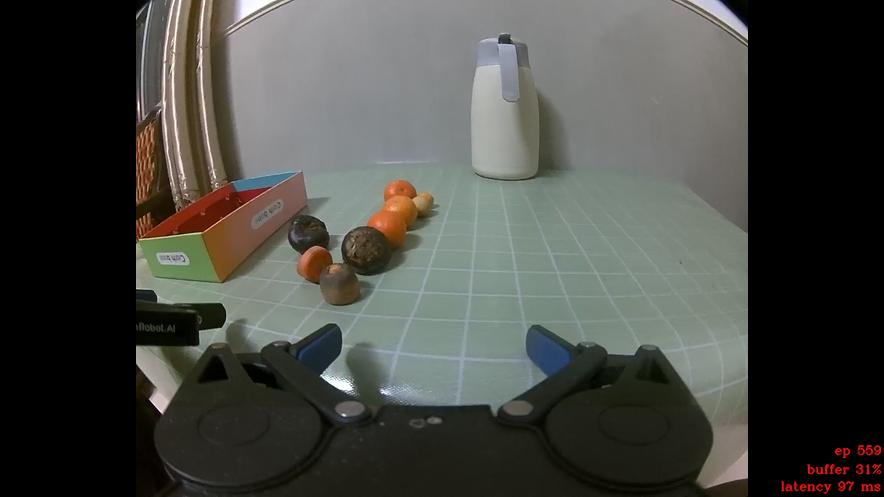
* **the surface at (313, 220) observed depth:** 11.9 in.
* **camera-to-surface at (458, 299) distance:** 8.4 in.
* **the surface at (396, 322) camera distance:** 7.6 in.
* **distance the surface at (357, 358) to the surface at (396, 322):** 1.6 in.
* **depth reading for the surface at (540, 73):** 19.6 in.
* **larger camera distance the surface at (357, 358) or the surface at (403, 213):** The surface at (403, 213).
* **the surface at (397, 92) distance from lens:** 22.8 in.
